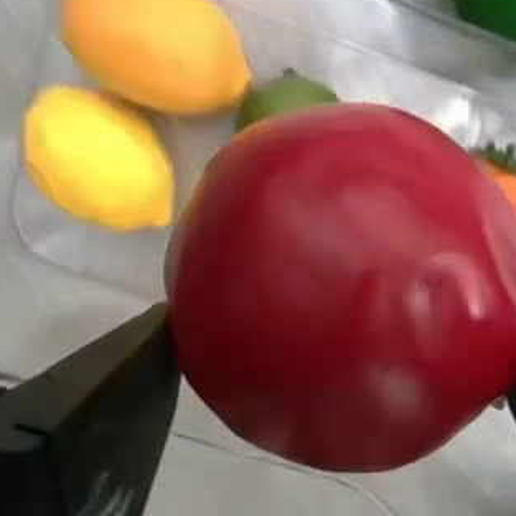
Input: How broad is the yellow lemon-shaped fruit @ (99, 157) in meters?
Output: ~0.061 m
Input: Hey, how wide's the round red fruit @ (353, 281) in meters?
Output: ~0.061 m
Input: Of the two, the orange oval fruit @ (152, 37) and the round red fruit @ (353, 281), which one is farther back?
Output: the orange oval fruit
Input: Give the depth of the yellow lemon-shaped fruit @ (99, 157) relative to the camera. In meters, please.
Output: ~0.209 m
